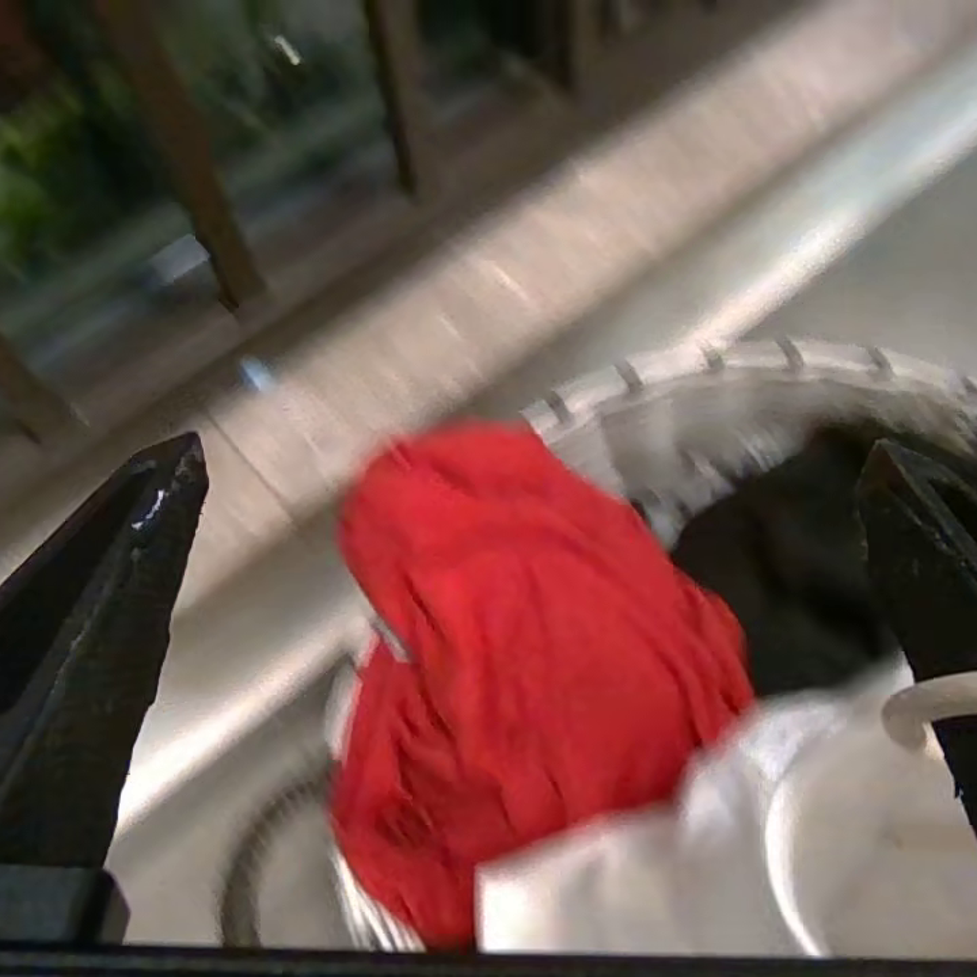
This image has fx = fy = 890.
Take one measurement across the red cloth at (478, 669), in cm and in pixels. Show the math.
Actual size ≈ 18.2 cm
Endpoints: (333, 811), (637, 516)
Size in pixels = √((637 − 333)² + (811 − 516)²) = 424 px
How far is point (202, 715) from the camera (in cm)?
60.2
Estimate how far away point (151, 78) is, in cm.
39.8
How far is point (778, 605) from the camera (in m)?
0.398
